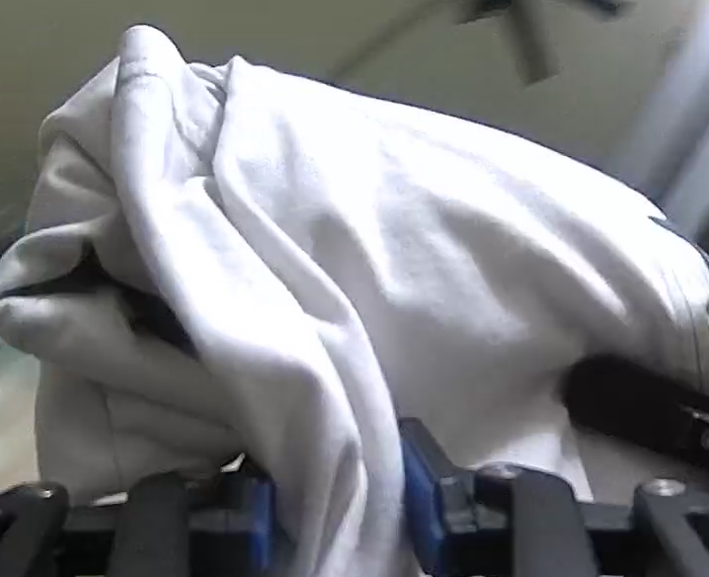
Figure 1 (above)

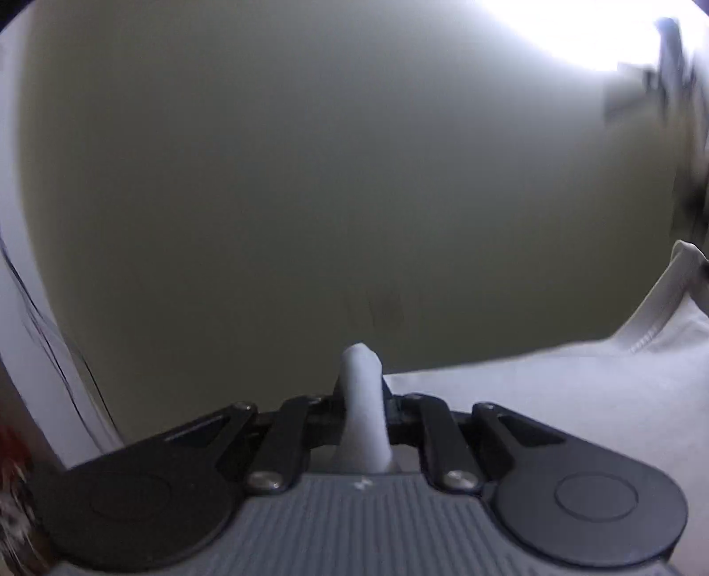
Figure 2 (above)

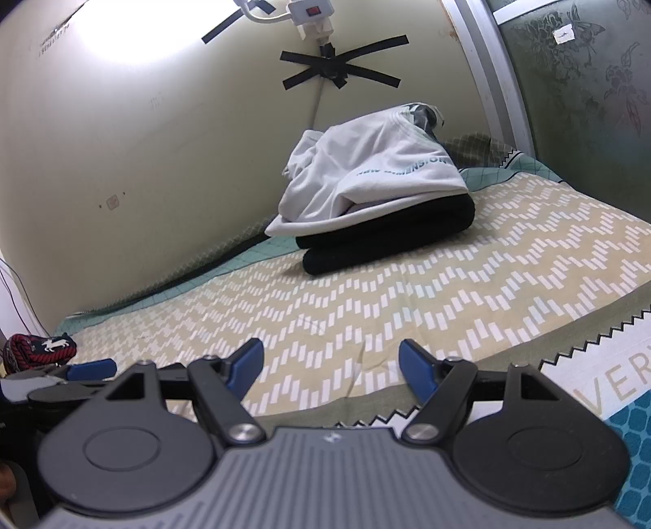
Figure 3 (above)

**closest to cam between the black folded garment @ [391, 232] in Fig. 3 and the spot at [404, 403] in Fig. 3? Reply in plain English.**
The spot at [404, 403] in Fig. 3 is nearer.

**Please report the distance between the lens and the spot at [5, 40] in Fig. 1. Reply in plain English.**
Close to 36.8cm.

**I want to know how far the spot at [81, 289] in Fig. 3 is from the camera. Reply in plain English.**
It's 56.2cm away.

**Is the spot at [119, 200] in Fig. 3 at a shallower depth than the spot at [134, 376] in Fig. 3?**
No

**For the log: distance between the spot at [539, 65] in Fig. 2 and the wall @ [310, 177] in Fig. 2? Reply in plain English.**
Just about 26.7cm.

